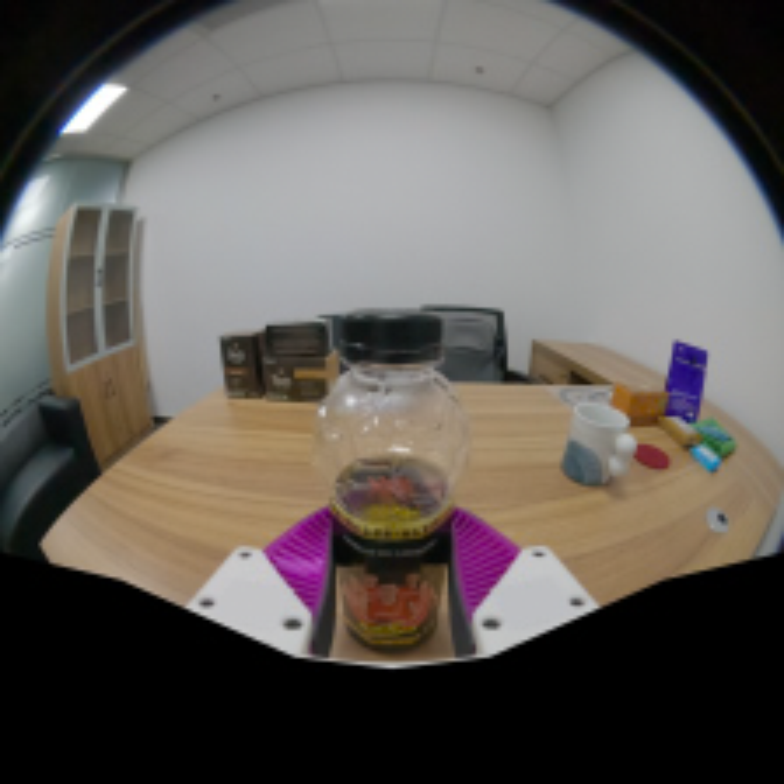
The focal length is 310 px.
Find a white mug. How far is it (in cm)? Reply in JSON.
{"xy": [593, 439], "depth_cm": 32.8}
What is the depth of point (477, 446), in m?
0.47
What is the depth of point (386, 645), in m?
0.15
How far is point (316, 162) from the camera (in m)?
1.47
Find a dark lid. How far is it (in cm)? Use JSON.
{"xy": [390, 337], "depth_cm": 9.5}
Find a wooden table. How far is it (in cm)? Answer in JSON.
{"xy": [211, 474], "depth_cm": 37.0}
